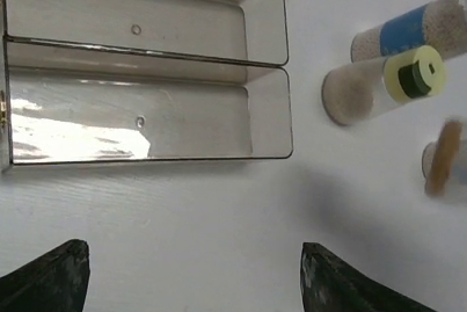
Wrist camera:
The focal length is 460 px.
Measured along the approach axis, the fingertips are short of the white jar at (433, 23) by 12.4 in.
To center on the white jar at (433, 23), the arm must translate right.
